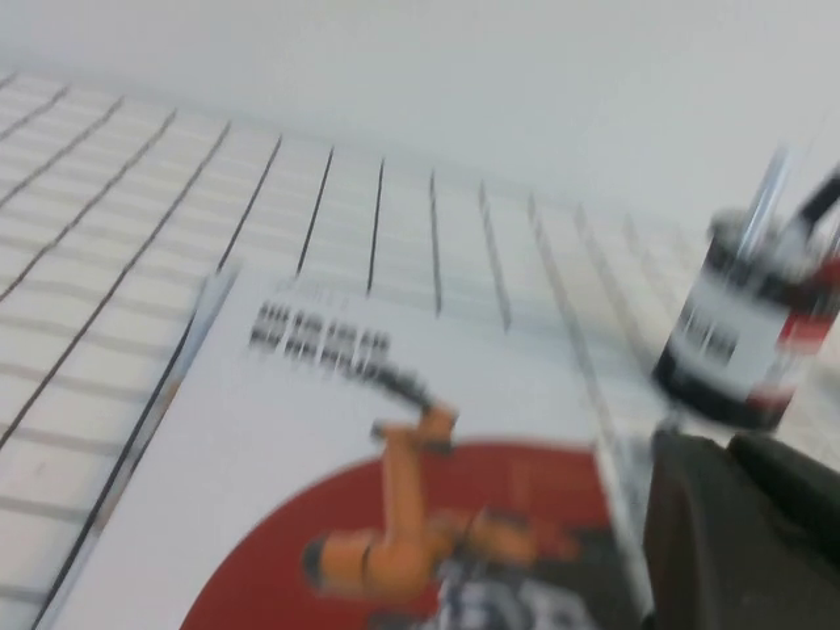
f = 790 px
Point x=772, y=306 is 7.6 centimeters above the work surface.
